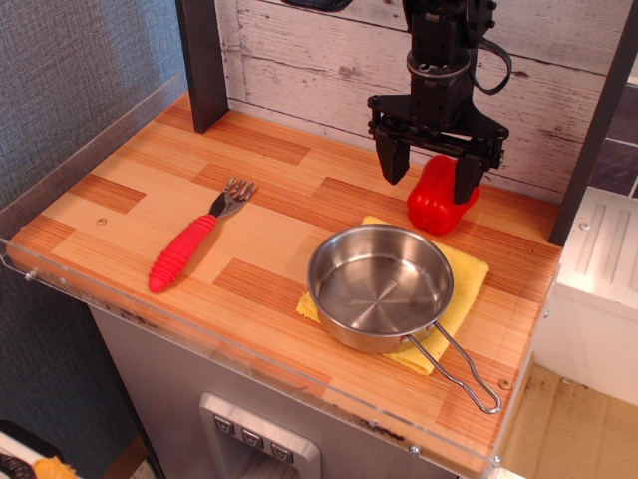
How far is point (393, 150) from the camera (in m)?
0.45
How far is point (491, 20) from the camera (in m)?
0.38
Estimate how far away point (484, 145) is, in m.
0.41
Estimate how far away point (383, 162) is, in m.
0.46
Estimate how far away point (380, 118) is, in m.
0.45
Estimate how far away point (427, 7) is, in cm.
36.7
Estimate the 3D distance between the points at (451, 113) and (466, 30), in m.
0.06
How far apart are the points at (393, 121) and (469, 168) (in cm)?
6.5
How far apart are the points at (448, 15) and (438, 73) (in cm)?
3.5
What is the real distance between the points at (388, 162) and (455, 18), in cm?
12.7
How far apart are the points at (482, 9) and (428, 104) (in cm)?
6.8
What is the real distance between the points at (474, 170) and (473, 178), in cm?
0.7
